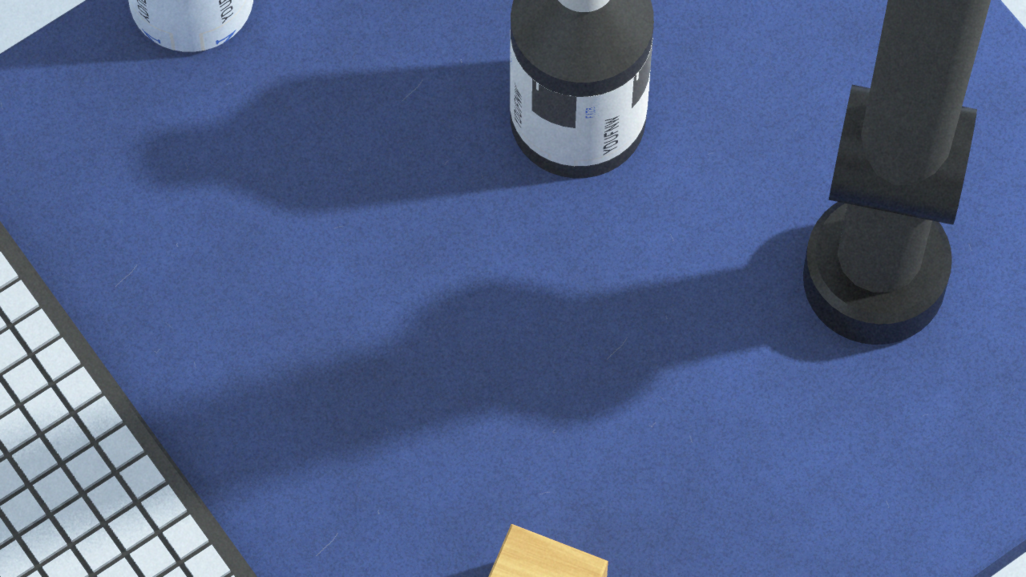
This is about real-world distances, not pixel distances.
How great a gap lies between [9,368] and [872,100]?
1.536 feet

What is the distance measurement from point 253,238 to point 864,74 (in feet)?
1.07

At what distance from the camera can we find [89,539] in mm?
1875

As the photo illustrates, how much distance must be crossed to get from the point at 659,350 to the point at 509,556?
15.5 cm

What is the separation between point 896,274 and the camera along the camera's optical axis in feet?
6.19

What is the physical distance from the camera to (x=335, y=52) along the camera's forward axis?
199.7 cm

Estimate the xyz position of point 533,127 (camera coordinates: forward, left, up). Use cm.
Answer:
(193.5, -1.0, 8.0)

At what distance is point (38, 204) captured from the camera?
1.96 m

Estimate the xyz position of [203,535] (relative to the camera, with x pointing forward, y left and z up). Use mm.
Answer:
(1876, 150, -120)

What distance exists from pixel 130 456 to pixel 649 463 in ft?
0.84

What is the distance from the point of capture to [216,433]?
1915mm

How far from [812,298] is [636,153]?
0.12 metres

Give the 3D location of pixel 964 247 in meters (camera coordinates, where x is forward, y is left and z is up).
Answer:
(1.955, -0.228, 0.021)

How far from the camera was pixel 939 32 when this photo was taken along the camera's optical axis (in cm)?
158.9

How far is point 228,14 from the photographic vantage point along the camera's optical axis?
196.9 cm

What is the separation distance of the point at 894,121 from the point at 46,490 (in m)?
0.47

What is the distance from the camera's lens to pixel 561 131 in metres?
1.92

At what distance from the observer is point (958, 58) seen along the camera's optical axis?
5.336 ft
